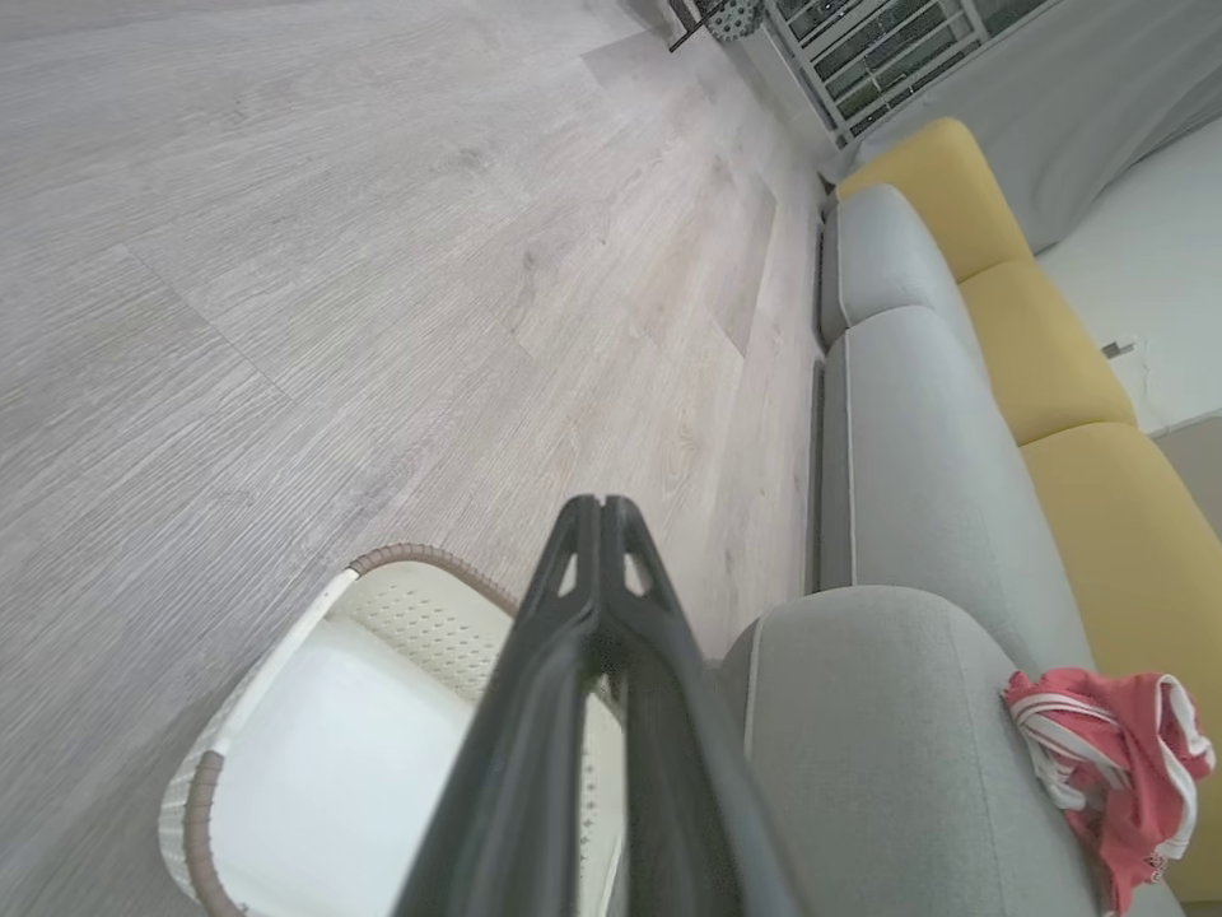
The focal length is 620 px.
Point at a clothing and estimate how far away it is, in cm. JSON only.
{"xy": [1116, 766], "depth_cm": 51.3}
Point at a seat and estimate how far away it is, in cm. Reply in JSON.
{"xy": [889, 750], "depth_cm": 56.0}
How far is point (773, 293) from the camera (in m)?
1.829
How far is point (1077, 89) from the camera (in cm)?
291.0
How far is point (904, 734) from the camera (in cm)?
56.4
